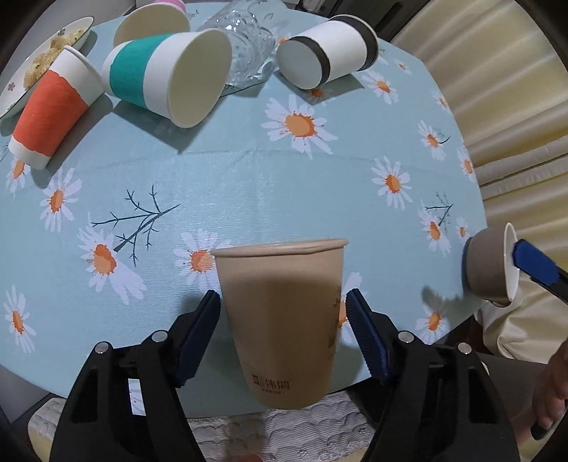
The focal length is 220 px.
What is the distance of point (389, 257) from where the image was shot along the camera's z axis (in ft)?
0.588

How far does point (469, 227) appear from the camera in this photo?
23.4 centimetres

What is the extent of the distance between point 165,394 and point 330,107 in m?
0.236

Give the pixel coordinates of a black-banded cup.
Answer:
(326,49)

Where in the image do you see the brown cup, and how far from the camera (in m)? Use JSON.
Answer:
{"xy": [284, 320], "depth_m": 0.085}

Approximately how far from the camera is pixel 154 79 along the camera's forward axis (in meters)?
0.085

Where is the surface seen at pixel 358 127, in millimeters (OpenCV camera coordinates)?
(72, -110, 191)

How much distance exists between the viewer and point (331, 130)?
0.590 ft

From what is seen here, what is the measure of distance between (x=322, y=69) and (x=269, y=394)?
22.9 cm

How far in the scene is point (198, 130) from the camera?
14.6cm

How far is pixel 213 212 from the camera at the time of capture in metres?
0.142

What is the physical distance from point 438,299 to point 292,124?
235 millimetres

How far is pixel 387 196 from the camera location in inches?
7.39

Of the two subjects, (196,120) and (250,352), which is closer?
(250,352)

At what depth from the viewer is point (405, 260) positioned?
0.185 metres

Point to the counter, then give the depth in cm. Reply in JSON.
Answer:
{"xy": [248, 184], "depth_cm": 15.2}

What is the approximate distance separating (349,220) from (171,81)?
0.160 m

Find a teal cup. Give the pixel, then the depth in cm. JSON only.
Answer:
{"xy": [167, 74], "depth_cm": 8.2}

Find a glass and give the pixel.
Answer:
(245, 39)

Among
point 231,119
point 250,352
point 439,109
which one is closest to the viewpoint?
point 250,352

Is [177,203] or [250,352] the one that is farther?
[177,203]

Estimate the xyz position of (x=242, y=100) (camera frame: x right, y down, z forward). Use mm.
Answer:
(-37, -118, 159)

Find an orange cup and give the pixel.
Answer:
(53, 106)
